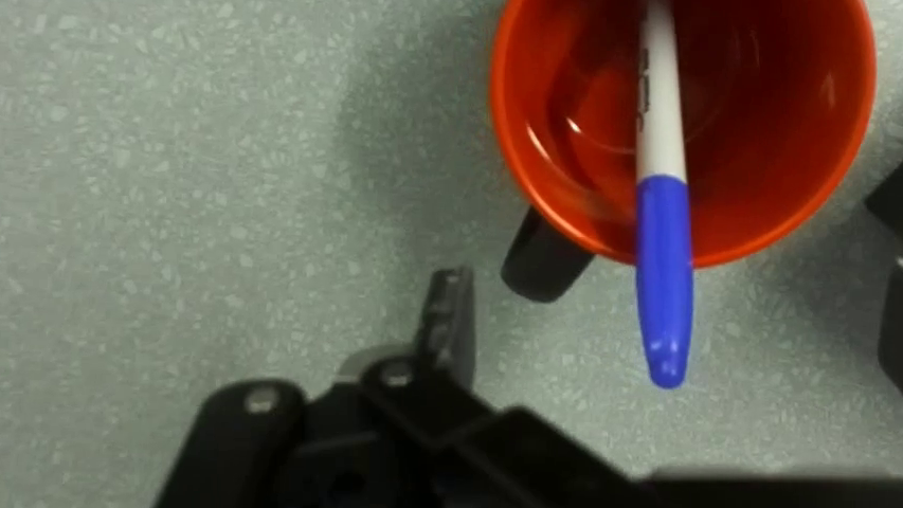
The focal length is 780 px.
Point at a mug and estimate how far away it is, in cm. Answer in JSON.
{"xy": [769, 7], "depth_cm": 21.1}
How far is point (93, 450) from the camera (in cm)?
30.9
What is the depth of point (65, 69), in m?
0.271
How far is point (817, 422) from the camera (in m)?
0.293
